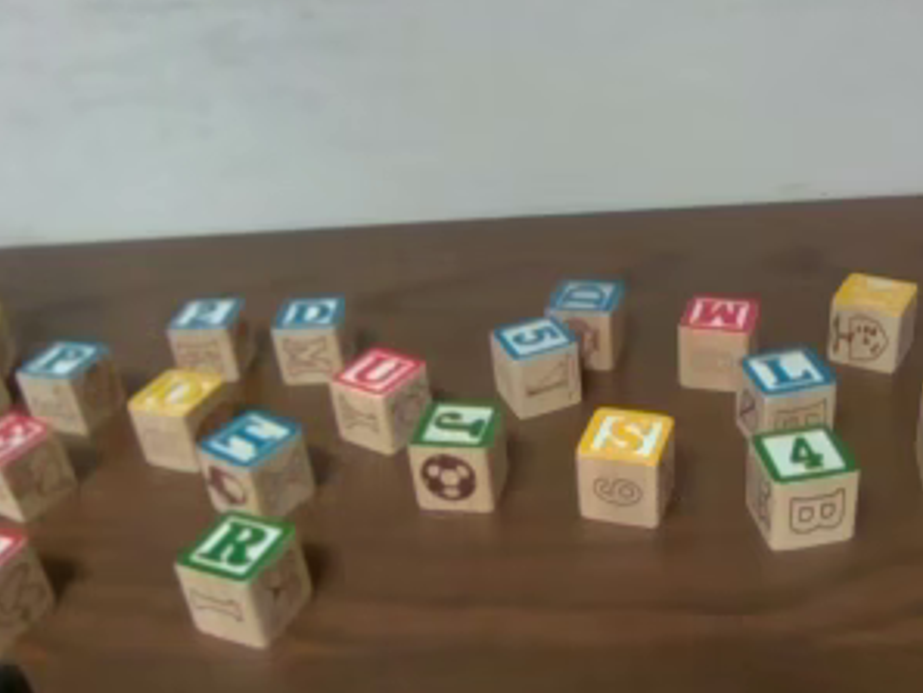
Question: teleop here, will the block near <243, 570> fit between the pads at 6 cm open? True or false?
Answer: true

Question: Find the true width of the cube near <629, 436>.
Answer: 3.5 cm

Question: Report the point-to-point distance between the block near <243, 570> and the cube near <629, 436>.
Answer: 13.9 cm

